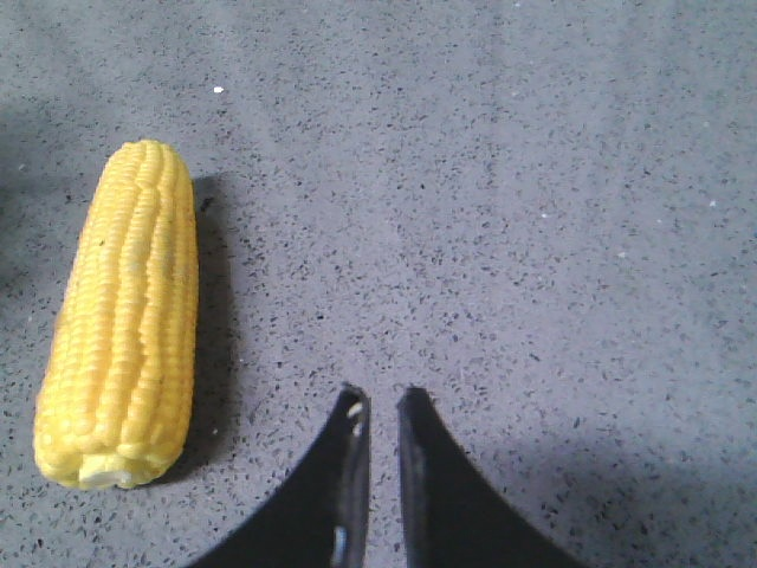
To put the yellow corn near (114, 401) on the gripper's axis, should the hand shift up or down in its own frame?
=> down
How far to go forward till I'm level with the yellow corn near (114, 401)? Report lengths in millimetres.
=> 61
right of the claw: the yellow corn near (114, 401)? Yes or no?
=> no
